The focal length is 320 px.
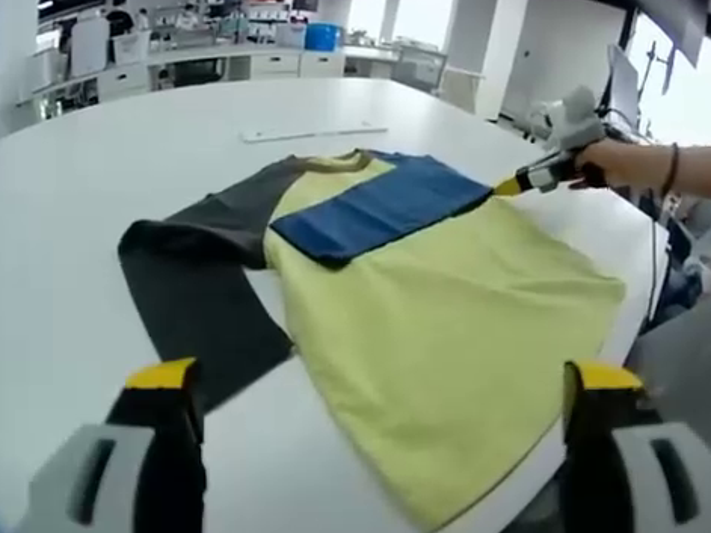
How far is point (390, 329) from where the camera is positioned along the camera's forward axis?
0.242 metres

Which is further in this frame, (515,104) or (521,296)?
(515,104)

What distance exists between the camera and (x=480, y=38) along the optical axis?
3.247m

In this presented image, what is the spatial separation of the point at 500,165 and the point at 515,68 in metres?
5.119

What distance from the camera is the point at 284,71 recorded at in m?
2.069

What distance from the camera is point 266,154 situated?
456mm

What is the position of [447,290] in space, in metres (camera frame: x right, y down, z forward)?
(0.083, 0.023, 0.281)

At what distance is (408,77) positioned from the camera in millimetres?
2480

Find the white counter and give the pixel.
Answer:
(20,271)

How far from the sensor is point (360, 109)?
723 millimetres

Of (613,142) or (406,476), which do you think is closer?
(406,476)

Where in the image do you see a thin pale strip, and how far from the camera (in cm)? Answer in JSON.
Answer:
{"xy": [314, 132], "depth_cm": 55.1}

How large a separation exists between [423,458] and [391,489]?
1.14 inches

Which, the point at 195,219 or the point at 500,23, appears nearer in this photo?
the point at 195,219

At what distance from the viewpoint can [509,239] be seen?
35.6 centimetres

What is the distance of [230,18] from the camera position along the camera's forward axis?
13.174 feet

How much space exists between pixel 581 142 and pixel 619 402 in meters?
0.369

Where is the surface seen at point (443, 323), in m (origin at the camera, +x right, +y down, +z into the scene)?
(0.071, 0.048, 0.252)

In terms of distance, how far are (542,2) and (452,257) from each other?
5.671 meters
